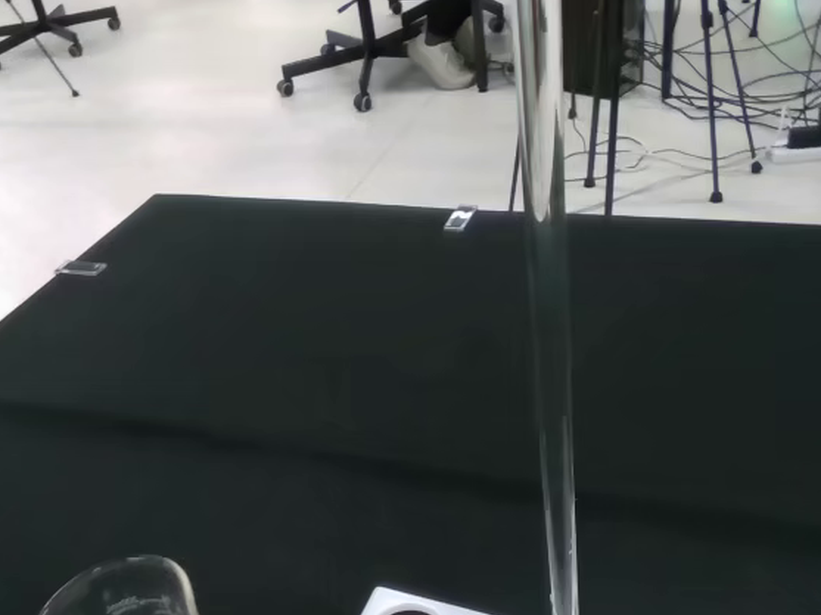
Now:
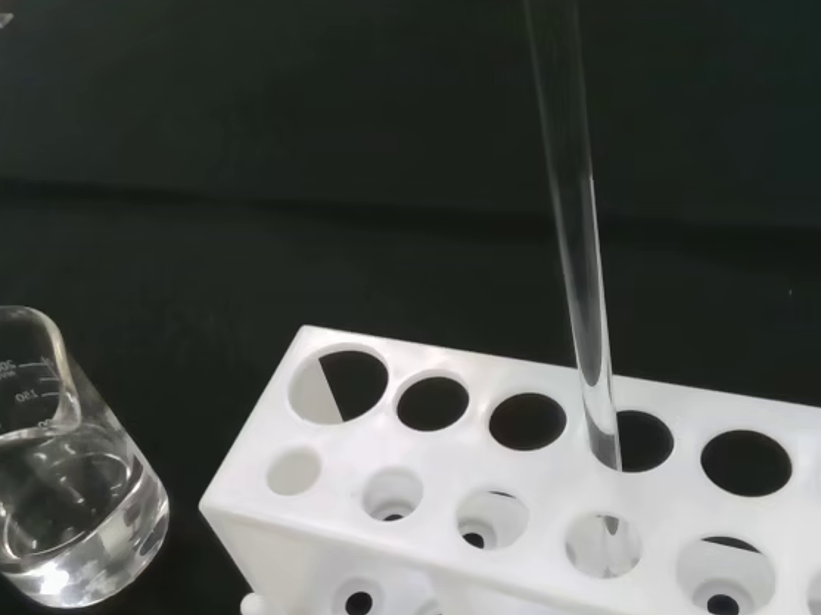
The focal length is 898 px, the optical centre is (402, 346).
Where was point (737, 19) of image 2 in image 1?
[712, 326]
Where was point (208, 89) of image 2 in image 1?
[275, 347]
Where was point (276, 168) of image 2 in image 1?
[332, 423]
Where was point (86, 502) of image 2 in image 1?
out of view
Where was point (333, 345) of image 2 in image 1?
[401, 605]
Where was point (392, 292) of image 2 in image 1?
[430, 542]
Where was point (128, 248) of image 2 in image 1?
[206, 485]
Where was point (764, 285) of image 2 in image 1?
[735, 561]
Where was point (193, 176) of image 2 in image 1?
[262, 424]
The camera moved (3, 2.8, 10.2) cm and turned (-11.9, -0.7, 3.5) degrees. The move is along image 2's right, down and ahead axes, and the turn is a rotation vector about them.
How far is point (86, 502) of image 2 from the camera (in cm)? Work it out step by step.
In image 1: out of view, so can't triangulate
Depth by eye ≈ 32.3 cm
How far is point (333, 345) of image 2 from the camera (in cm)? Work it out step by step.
In image 1: (401, 605)
Lens distortion: small
Without the rotation = (401, 605) rotated by (11.9, 0.7, -3.5) degrees = (422, 411)
Disparity in x = 422 - 333 = 89 px
Pixels from centre = 422 - 402 = 20 px
Depth = (focal length × move right - pixels from centre × move ahead) / disparity = (898 × 3 - 20 × 10.2) / 89 = (2694 - 204) / 89 = 2490 / 89 = 28.0 cm
